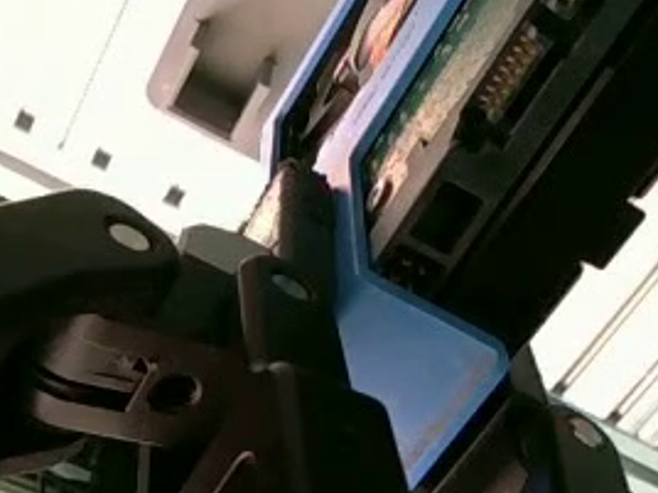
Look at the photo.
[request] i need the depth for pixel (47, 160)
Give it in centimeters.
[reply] I'd say 48.3 centimeters.
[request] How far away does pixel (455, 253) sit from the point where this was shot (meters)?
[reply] It's roughly 0.131 meters from the lens.
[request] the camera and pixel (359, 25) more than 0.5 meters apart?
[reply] no
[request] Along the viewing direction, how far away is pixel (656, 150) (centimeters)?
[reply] It's 12.2 centimeters away.
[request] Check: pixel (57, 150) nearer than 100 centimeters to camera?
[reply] yes
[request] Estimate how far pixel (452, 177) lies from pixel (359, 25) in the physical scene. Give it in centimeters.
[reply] They're about 10.1 centimeters apart.
